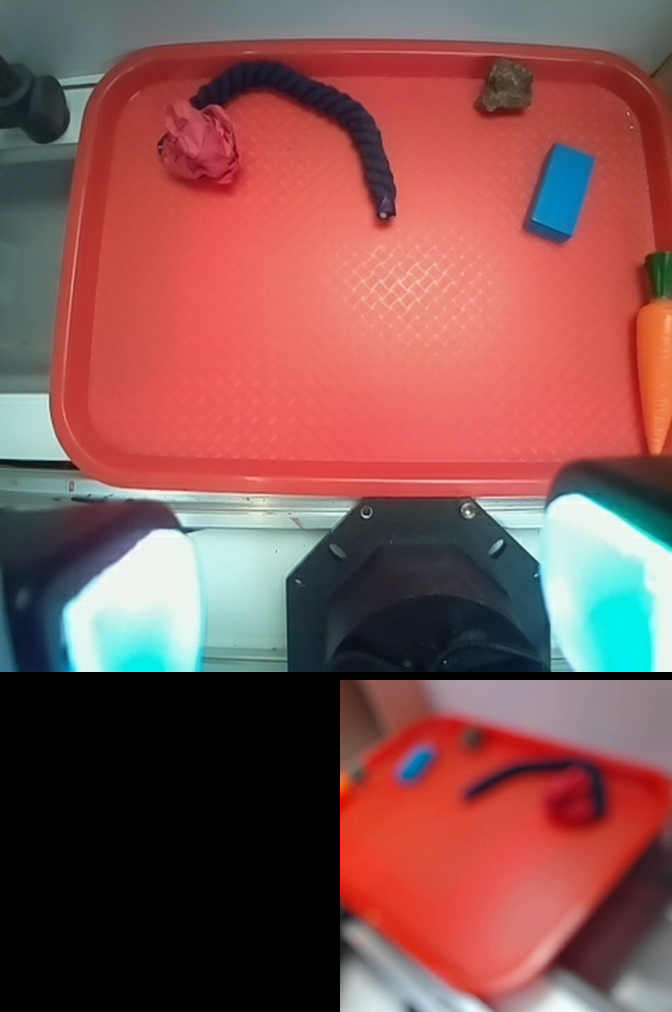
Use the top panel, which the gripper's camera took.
The breadth of the rock @ (507, 86) is about 34 mm.
The distance separating the red tray @ (371, 350) and the rock @ (507, 86) is roughly 208 mm.
The estimated length of the blue block @ (561, 190) is 66 mm.
The width across the blue block @ (561, 190) works out to 35 mm.
